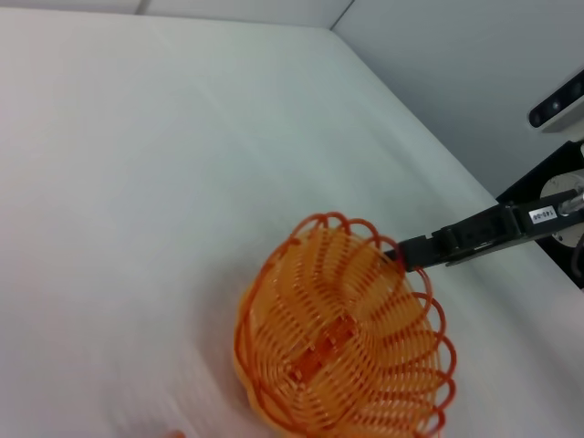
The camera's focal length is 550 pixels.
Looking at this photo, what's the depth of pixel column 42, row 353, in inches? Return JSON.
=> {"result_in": 9.5}
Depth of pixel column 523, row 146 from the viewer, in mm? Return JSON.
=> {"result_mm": 736}
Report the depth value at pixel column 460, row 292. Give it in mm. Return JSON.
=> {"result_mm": 512}
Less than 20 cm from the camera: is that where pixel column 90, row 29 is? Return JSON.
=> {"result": false}
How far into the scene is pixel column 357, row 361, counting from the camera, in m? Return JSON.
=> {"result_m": 0.346}
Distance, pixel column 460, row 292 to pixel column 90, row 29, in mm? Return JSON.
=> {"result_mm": 381}
